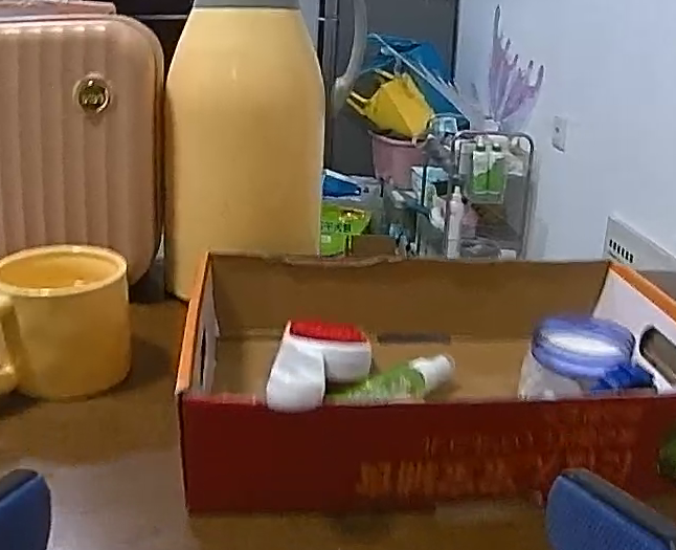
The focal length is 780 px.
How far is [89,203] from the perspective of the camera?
2.016 ft

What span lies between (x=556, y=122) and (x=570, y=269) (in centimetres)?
158.6

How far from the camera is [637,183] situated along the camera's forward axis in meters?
1.614

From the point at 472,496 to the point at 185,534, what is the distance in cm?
15.0

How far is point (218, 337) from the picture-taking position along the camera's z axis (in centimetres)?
58.2

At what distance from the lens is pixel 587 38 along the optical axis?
6.081 feet

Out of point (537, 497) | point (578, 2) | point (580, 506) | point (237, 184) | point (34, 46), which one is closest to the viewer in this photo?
point (580, 506)

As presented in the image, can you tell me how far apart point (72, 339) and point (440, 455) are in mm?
244

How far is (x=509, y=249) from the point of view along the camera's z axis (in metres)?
2.329

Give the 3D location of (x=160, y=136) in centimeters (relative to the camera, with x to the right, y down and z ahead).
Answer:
(-14.7, -11.5, 63.4)

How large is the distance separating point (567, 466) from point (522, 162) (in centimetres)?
192.3

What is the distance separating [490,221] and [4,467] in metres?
2.008

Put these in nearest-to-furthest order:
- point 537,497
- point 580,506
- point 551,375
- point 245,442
1. point 580,506
2. point 245,442
3. point 537,497
4. point 551,375

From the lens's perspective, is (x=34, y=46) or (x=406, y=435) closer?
(x=406, y=435)

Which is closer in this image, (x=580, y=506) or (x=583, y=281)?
(x=580, y=506)

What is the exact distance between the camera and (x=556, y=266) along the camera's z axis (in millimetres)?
605

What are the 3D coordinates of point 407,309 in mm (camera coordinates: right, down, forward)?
(54, 26, 602)

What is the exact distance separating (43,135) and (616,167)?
1.442 meters

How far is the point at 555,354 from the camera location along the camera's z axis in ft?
1.527

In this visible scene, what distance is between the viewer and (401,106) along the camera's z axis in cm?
279.2

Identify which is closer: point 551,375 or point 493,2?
point 551,375

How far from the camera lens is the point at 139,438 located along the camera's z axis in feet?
1.491

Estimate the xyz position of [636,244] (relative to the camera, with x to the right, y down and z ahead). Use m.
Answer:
(0.638, -0.066, 1.587)
